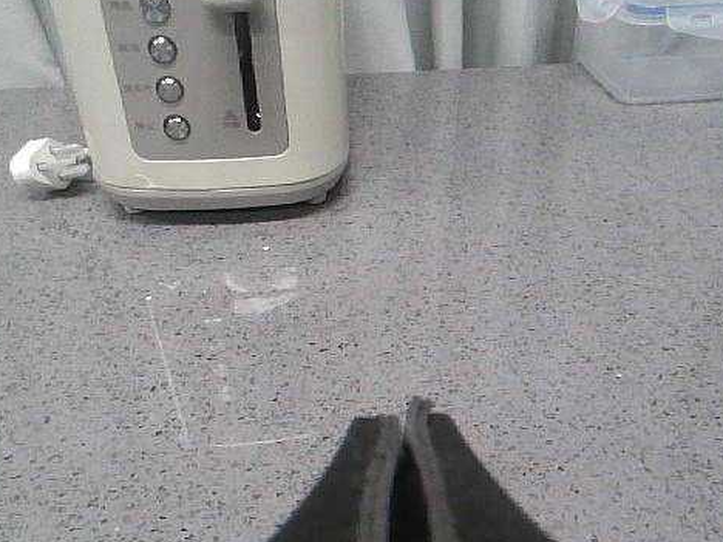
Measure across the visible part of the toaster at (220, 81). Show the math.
Actual span ~ 14.3 cm
Endpoints: (70, 81), (343, 81)
Apparent span = 343 - 70 = 273 px
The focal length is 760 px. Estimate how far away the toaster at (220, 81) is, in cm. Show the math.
Depth = focal length * actual span / apparent span = 760 * 14.3 / 273 = 39.8 cm
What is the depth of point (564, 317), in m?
0.370
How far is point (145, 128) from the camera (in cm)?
40.3
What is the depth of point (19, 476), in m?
0.291
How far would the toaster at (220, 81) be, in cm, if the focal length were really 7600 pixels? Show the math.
Depth = focal length * actual span / apparent span = 7600 * 14.3 / 273 = 398.1 cm
